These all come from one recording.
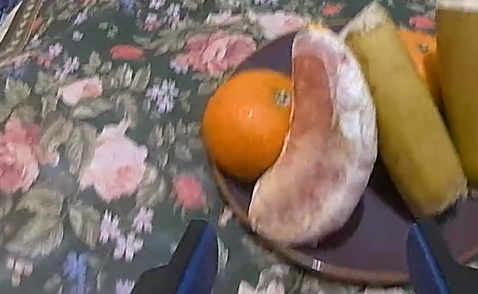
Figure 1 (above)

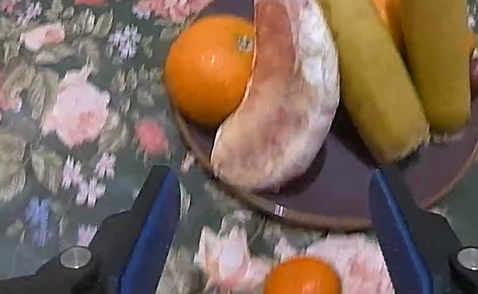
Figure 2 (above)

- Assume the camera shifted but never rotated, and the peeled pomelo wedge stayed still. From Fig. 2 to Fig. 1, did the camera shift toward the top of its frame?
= yes
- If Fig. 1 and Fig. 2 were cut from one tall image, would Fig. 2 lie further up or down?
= down
